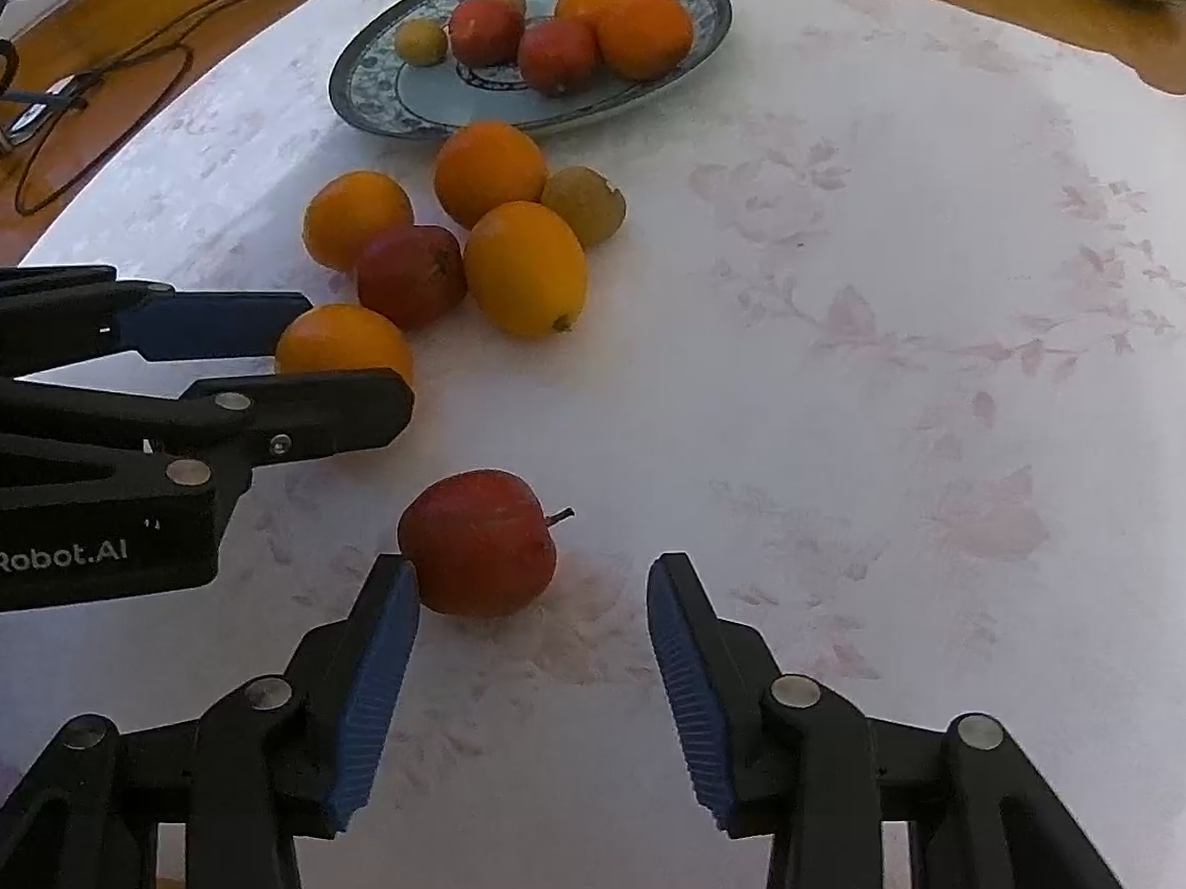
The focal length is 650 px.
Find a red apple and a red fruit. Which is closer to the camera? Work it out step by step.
Red apple: at (485, 31), depth: about 23.1 cm
Red fruit: at (410, 271), depth: about 16.7 cm
Depths: 16.7 < 23.1
Closer: red fruit
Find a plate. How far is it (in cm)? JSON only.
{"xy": [387, 97], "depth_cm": 25.2}
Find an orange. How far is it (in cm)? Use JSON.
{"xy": [491, 164], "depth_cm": 17.8}
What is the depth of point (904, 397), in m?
0.143
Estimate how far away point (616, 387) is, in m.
0.164
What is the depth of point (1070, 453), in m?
0.122
